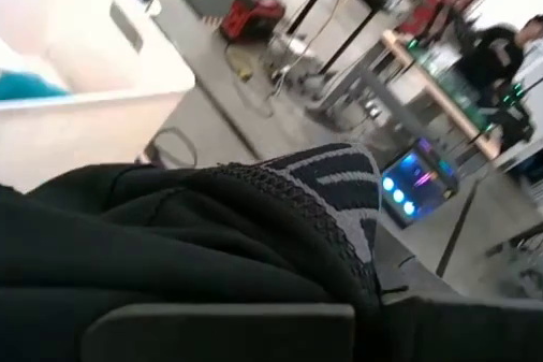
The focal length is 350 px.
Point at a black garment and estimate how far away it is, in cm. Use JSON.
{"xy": [482, 66], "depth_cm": 314.1}
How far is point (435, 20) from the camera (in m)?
3.353
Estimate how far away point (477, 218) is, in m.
3.859
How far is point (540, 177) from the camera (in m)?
4.444
